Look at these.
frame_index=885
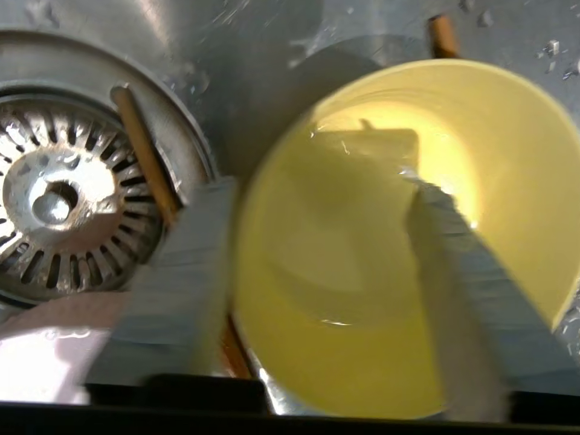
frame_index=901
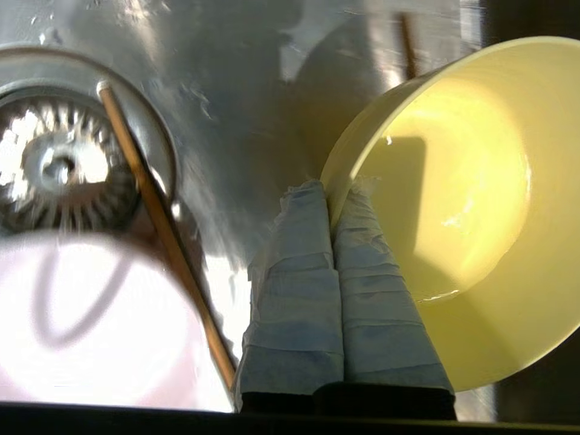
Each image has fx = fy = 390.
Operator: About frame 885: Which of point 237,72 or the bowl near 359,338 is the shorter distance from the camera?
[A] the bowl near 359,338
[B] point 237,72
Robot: B
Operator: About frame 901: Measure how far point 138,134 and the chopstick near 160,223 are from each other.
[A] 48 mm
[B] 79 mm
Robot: A
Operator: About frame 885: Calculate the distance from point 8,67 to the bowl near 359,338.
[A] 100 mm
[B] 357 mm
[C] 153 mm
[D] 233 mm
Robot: C
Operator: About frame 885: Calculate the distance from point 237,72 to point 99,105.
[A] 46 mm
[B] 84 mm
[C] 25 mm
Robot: A
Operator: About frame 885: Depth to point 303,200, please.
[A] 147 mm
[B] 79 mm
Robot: A
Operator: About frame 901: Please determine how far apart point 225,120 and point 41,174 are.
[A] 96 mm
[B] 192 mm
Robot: A
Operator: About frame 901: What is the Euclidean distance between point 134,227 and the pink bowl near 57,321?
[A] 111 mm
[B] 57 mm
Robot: B
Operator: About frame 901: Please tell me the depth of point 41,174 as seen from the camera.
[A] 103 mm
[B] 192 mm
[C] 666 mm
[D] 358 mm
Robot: B
